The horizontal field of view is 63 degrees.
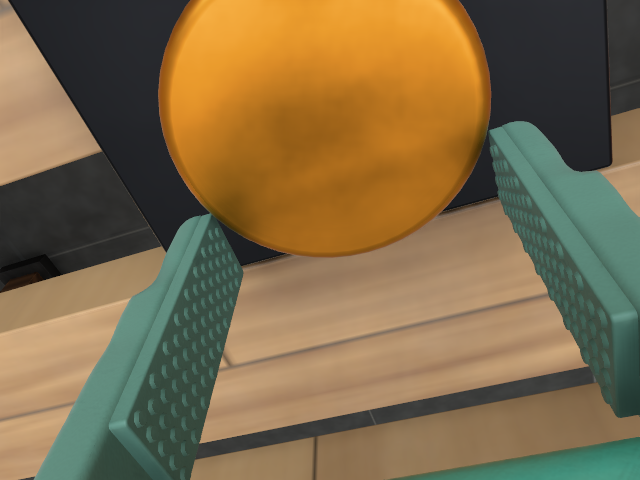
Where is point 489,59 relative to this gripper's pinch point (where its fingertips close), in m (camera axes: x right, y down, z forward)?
(0.043, -0.045, 0.017)

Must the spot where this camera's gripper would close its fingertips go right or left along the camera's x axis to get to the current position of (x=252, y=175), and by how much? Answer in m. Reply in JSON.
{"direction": "left", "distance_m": 0.027}

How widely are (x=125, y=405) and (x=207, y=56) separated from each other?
7.4 cm

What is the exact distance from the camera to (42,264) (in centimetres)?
114.8

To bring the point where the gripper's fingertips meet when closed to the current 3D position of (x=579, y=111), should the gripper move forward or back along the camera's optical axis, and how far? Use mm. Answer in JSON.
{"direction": "forward", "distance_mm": 25}

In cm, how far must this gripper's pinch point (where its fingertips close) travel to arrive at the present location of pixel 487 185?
6.6

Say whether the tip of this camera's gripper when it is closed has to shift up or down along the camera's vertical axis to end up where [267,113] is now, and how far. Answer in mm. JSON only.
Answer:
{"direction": "up", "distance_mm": 18}

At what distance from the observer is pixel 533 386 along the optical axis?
4.519 ft

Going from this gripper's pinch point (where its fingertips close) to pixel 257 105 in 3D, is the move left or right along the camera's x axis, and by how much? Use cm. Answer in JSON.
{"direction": "left", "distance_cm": 2.4}

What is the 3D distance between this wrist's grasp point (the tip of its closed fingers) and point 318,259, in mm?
120

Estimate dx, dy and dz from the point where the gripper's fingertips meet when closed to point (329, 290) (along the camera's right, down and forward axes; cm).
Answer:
(-0.5, 3.8, 12.9)

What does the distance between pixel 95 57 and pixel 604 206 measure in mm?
151

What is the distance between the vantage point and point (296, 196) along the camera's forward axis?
13.4 cm

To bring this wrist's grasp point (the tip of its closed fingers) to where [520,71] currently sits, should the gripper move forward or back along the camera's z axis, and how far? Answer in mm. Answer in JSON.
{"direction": "forward", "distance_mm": 18}

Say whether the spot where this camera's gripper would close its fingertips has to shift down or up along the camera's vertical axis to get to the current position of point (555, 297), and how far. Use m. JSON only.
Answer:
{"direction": "down", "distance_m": 0.023}

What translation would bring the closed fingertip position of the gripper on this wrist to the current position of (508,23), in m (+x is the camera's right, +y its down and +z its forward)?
(0.047, -0.054, 0.010)

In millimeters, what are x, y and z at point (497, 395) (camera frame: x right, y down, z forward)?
(480, 421, 1401)

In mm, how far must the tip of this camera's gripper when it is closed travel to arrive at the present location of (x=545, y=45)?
78

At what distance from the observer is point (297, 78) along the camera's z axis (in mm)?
117

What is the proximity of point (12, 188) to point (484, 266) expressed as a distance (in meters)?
1.091
